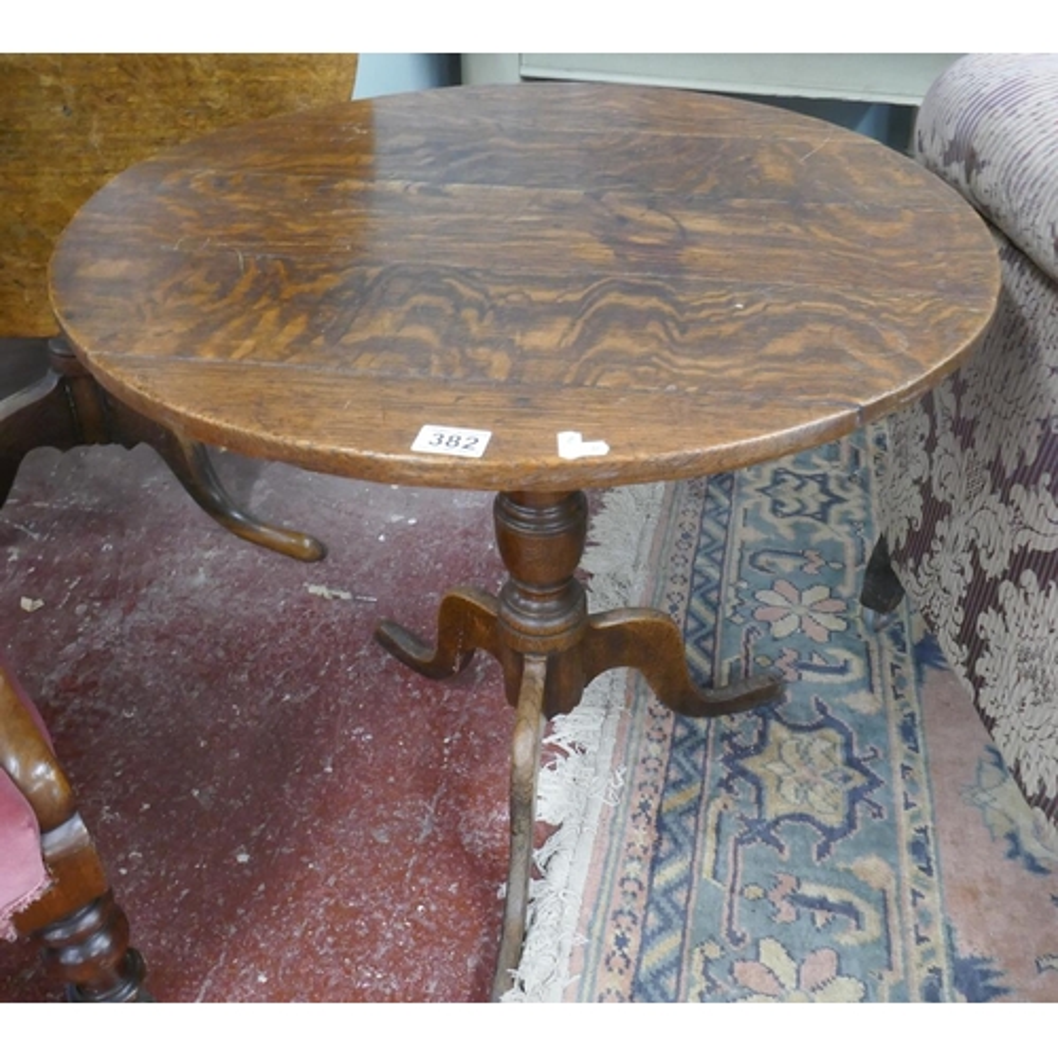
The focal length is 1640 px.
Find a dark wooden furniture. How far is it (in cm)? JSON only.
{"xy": [530, 326], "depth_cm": 114.3}
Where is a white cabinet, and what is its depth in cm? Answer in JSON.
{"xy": [733, 75], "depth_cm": 213.0}
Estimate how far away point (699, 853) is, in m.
1.410
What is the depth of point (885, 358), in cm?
110.5
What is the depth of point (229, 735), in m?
1.532
